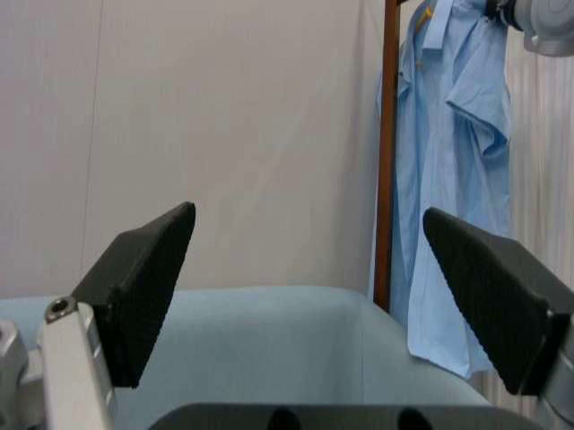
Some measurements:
Given 95 cm, is pixel (x=19, y=126) nearer the camera than that?
1: No 2: Yes
-> 2: Yes
What's the camera's distance to pixel (x=286, y=344)?
1: 61 cm 2: 22 cm 3: 36 cm
-> 1: 61 cm
What is the distance between the camera and pixel (x=241, y=152)?
1: 250 cm 2: 490 cm 3: 65 cm 4: 128 cm
-> 3: 65 cm
hey which is further back, pixel (x=288, y=312) or pixel (x=279, y=223)
1: pixel (x=279, y=223) 2: pixel (x=288, y=312)
-> 1: pixel (x=279, y=223)
distance from pixel (x=279, y=223) to pixel (x=19, y=126)?
1: 49 cm 2: 78 cm
-> 1: 49 cm
How far is pixel (x=334, y=195) from me, looking through this camera?
1: 84 cm 2: 121 cm 3: 173 cm
-> 1: 84 cm
what is distance of pixel (x=188, y=24) to the camera
1: 57 cm 2: 526 cm 3: 120 cm 4: 251 cm
-> 1: 57 cm
